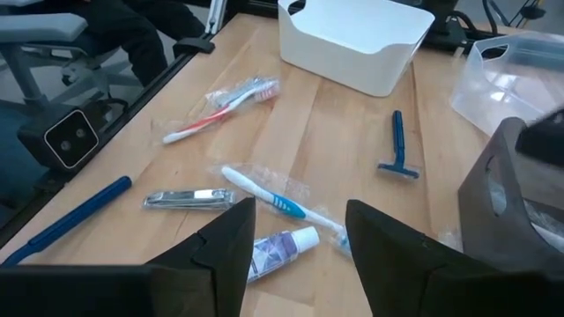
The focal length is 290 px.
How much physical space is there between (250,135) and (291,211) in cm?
11.2

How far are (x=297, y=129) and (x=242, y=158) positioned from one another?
7.9cm

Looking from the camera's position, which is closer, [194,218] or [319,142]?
[194,218]

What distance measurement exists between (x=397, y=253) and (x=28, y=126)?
0.294m

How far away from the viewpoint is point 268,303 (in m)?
0.205

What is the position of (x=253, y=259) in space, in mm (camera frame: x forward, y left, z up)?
(212, 19, -73)

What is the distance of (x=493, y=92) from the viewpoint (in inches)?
13.38

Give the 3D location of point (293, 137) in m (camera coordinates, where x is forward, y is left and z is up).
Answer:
(0.325, -0.015, 0.026)

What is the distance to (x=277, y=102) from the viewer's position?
14.54 inches

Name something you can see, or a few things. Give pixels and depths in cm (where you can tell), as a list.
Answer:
- small tube (281, 249): 21.5 cm
- red toothbrush (214, 116): 33.0 cm
- silvery nail clipper (190, 200): 25.0 cm
- white tub (358, 40)
- blue-and-white toothbrush (274, 198): 25.8 cm

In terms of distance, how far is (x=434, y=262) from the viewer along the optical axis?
6.0 cm

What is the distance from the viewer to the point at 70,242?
22.4 centimetres

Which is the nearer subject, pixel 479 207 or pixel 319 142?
pixel 479 207

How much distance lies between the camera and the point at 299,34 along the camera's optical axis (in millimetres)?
391

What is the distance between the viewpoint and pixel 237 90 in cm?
36.4

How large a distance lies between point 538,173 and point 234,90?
1.099 feet

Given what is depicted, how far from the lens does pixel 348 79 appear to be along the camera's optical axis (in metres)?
0.396

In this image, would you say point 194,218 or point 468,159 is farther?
point 468,159
